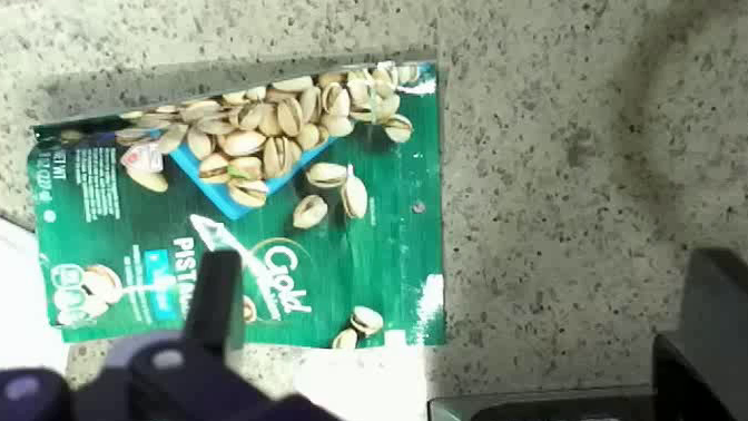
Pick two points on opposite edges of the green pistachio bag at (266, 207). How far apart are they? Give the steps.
Physical span ≈ 19.5 cm
Edge pixels: (34, 213), (440, 203)
Span in pixels = √((440 − 34)² + (213 − 203)²) = 406 px
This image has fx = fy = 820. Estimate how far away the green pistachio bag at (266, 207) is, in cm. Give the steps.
Depth = focal length × physical span ÷ span in pixels = 820 × 19.5 ÷ 406 = 39.4 cm
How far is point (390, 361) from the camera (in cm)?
42.6
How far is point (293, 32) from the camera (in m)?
0.40
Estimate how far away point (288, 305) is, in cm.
40.3
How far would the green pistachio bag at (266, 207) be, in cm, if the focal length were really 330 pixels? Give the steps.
Depth = focal length × physical span ÷ span in pixels = 330 × 19.5 ÷ 406 = 15.8 cm
